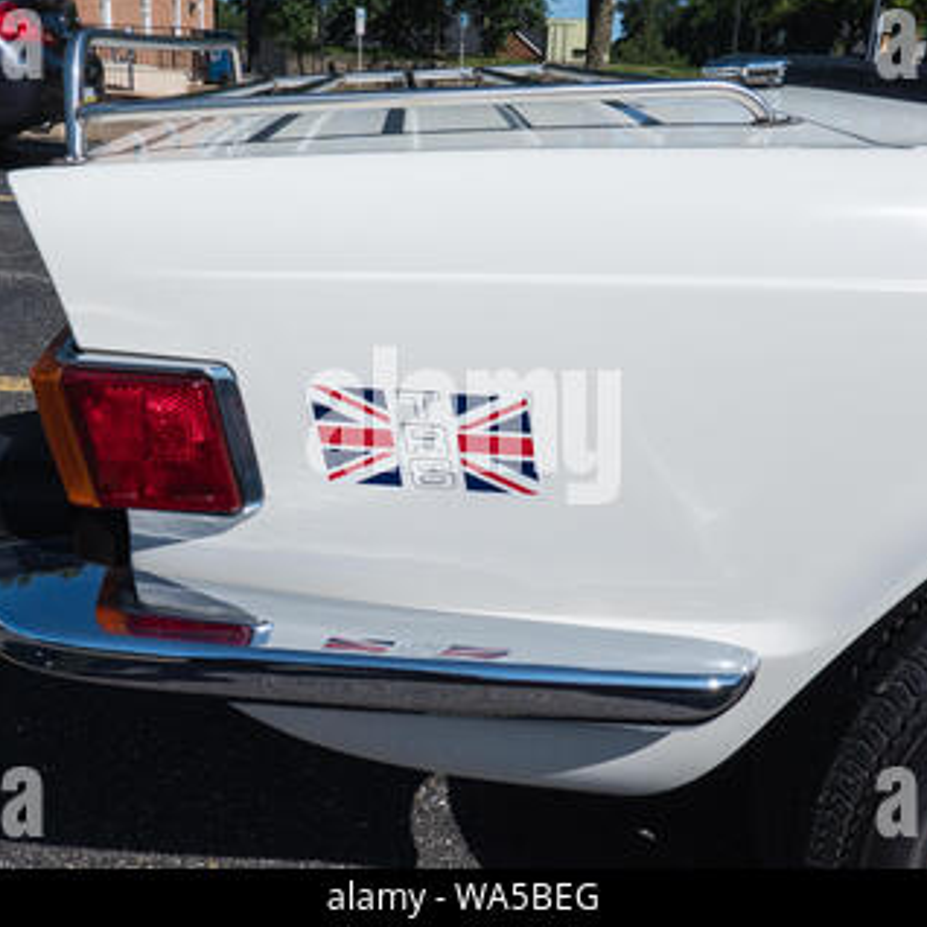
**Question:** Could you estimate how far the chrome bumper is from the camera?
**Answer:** around 117.7 centimeters

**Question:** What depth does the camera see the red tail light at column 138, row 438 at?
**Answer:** around 118.4 centimeters

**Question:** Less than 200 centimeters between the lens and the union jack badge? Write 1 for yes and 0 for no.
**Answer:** 1

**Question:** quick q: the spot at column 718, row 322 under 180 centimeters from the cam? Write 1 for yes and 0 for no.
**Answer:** 1

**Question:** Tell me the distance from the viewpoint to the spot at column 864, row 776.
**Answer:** around 122.7 centimeters

